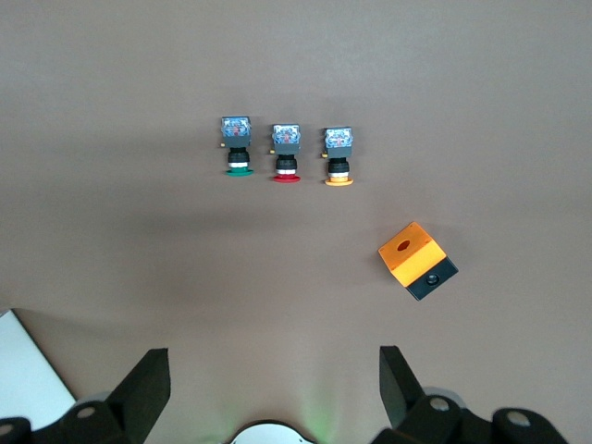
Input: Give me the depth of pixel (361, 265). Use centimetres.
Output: About 56.8 cm.
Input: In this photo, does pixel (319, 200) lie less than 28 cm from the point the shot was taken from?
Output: No.
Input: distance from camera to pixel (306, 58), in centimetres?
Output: Roughly 45.9 cm from the viewpoint.
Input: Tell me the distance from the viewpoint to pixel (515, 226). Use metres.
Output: It's roughly 0.552 m from the lens.
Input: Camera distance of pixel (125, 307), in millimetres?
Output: Somewhere near 576 mm.
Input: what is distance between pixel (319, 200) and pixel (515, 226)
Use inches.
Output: Estimated: 12.2 in.
